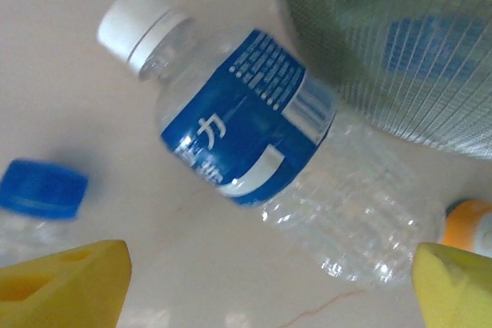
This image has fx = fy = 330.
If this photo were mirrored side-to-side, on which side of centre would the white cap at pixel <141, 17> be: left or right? right
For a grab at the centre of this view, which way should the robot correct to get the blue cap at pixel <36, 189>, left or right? left
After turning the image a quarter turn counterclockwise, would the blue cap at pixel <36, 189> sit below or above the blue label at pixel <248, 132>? below
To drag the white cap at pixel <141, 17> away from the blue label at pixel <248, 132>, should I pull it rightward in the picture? no
